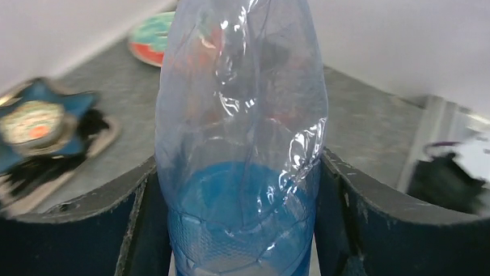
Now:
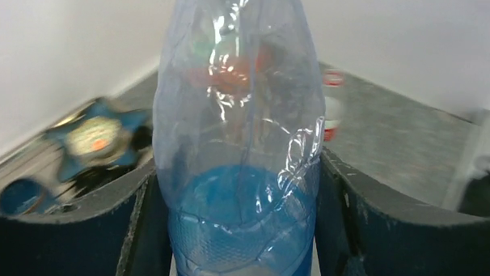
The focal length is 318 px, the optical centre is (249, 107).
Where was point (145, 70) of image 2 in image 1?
[93, 48]
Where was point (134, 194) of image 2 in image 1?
on the gripper
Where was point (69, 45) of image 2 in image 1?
out of view
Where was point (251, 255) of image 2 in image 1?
moved
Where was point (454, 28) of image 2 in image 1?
[410, 16]
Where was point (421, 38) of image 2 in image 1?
[379, 24]
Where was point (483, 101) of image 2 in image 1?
[431, 87]
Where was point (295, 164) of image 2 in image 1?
moved
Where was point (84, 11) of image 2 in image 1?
out of view
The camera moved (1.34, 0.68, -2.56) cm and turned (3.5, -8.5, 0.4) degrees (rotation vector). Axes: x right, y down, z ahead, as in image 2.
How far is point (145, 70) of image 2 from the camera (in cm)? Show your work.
Same point in image 1: (93, 48)
Lens distortion: small
With the camera's turn undone = (93, 48) rotated by (-3.5, 8.5, -0.4) degrees = (149, 72)
Disparity in x = 149 - 145 = 4 px, too small to triangulate
Depth ≈ 83.4 cm
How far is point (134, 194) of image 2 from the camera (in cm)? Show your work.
Same point in image 1: it moves with the camera, so can't triangulate
Depth ≈ 8.5 cm
